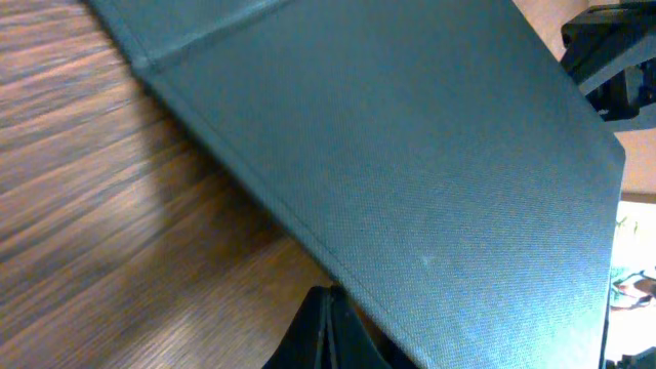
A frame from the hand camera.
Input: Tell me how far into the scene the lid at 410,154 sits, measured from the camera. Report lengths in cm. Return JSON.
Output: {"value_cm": 11.4}
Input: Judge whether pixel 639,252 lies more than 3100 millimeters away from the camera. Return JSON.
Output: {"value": false}
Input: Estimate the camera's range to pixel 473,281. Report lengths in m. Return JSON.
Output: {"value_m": 0.110}
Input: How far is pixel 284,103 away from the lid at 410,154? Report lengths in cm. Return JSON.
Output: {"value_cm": 4.6}
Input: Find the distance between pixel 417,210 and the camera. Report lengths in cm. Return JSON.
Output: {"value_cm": 10.8}
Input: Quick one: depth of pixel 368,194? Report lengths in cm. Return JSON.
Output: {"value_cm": 10.1}
